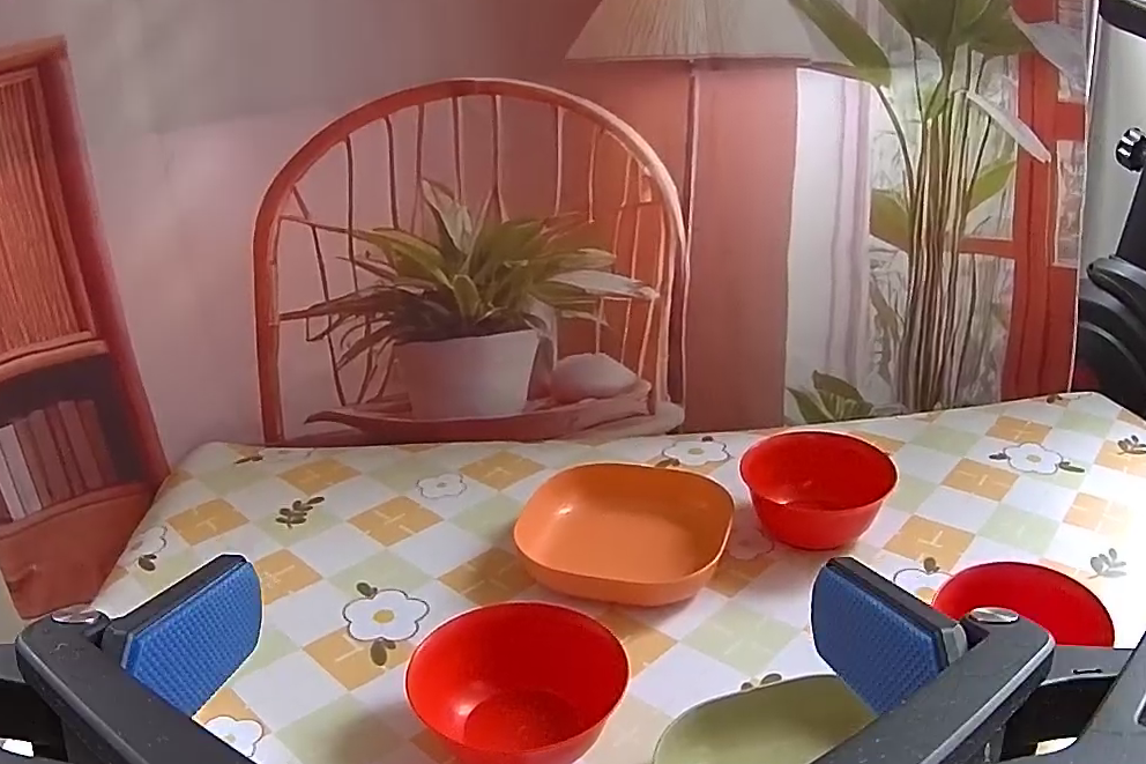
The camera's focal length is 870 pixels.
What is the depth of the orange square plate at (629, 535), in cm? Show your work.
Actual span ≈ 15.0 cm
Edges: (516, 523), (726, 543)
Apparent span = √((726 - 516)² + (543 - 523)²) = 211 px
Depth = focal length · actual span / apparent span = 870 · 15.0 / 211 = 61.8 cm
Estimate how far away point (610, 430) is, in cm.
89.5
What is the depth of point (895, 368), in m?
0.911
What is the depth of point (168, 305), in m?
0.756
